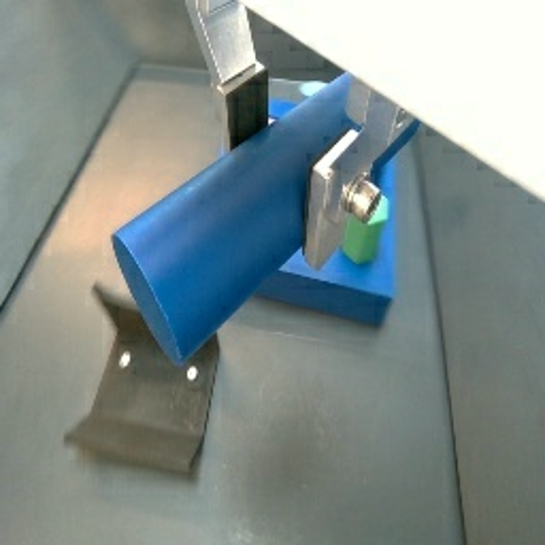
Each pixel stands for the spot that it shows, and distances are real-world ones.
Prompt: How far from the point at column 237, row 135 is the point at column 294, row 169? Reply in plain English.
Response: About 3 cm.

Prompt: How far from the point at column 96, row 384 is the point at column 301, row 375? Reply in plain English.
Response: About 22 cm.

Prompt: How far from the point at column 350, row 456 is the point at column 156, row 184? Reply in plain English.
Response: About 38 cm.

Prompt: Which is nearer to us in this shot, the point at column 96, row 384 or the point at column 156, row 184? Reply in plain English.
Response: The closer one is the point at column 96, row 384.

Prompt: Of the point at column 301, row 375 and the point at column 237, row 135, which lies nearer to the camera? Reply in plain English.
Response: It's the point at column 237, row 135.

Prompt: Can you tell how far the point at column 303, row 126 is from the camera? Reply in plain English.
Response: Approximately 13 cm.

Prompt: What's the camera's distance to the point at column 294, row 169? Reply in plain English.
Response: 12 cm or so.

Prompt: What's the distance from my viewpoint to the point at column 350, row 456? Reply in plain English.
Response: Roughly 33 cm from the viewpoint.

